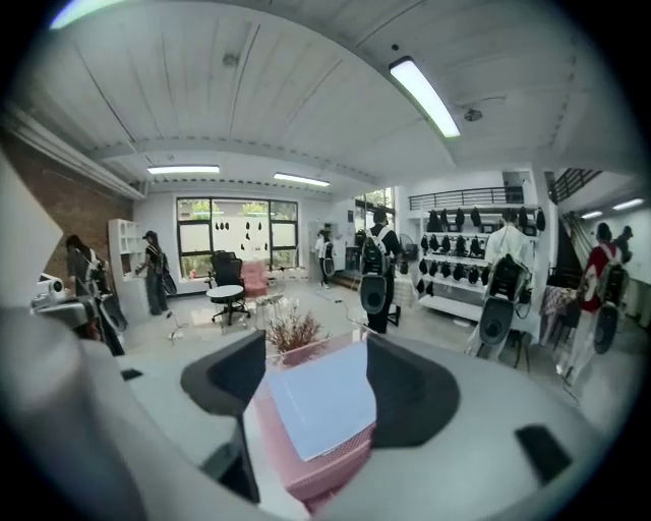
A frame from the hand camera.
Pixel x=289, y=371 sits 0.305 meters from the camera.
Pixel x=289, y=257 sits 4.907 meters from the camera.
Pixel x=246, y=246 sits 4.244 meters from the camera.
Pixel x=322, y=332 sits 2.138 meters from the camera.
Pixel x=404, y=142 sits 1.917 meters from the camera.
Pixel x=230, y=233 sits 3.964 meters from the camera.
